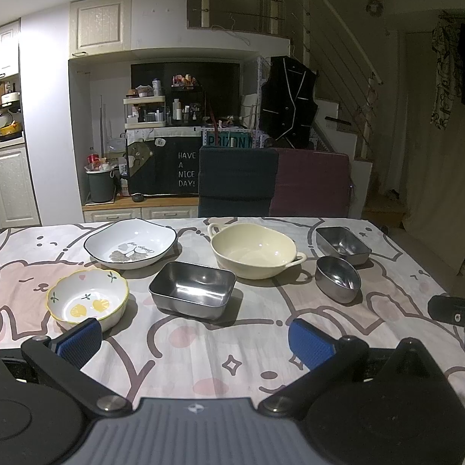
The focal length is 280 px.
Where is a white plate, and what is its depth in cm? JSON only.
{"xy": [131, 244], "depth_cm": 68.5}
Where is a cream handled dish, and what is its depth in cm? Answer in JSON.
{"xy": [251, 250], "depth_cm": 65.6}
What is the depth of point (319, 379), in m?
0.068
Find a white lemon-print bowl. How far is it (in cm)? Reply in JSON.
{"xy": [97, 293], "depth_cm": 51.1}
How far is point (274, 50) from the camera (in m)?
1.631
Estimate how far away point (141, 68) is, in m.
2.026
